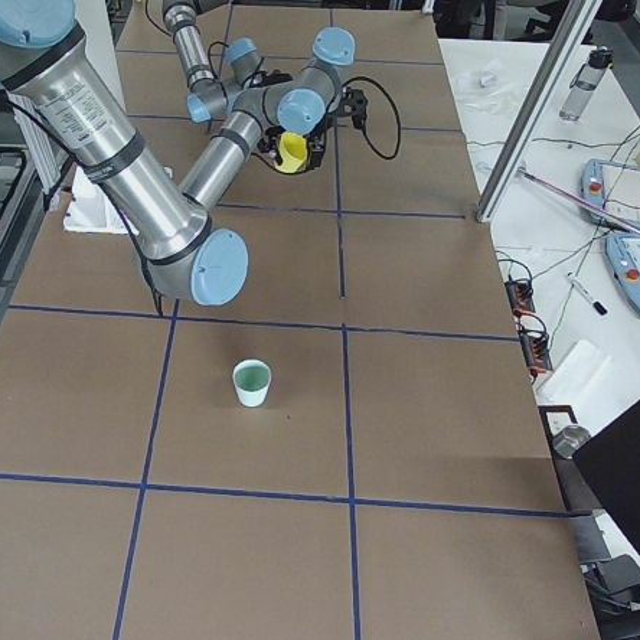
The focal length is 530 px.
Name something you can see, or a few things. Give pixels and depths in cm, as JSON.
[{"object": "white folded paper towel", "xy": [585, 376], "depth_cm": 126.4}, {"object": "clear water bottle", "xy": [584, 84], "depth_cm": 182.2}, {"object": "silver reacher grabber tool", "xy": [632, 225], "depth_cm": 151.9}, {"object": "aluminium frame post", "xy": [578, 25], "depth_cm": 101.7}]
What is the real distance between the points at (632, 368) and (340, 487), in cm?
83.4
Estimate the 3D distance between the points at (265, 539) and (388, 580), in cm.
22.3
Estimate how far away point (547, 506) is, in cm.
100.0
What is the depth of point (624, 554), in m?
1.039
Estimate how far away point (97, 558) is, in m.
0.947
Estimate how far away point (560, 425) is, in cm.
111.1
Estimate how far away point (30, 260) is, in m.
1.349
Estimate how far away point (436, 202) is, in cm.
149.4
